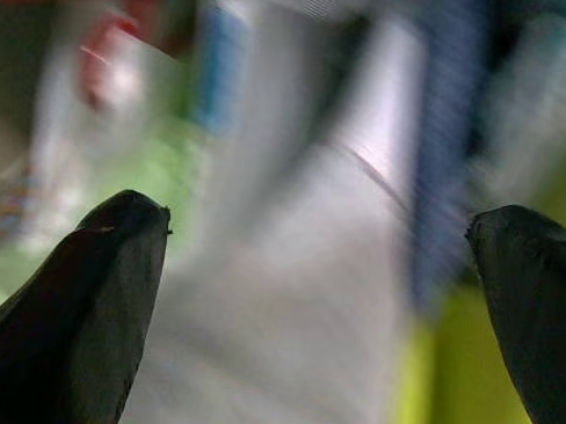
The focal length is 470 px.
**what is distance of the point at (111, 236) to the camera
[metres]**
0.073 m

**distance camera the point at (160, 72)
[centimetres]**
19.7 cm

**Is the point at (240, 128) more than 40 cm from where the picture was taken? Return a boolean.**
False

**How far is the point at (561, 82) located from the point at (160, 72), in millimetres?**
150 mm

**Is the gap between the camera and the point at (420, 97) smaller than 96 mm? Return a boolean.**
False

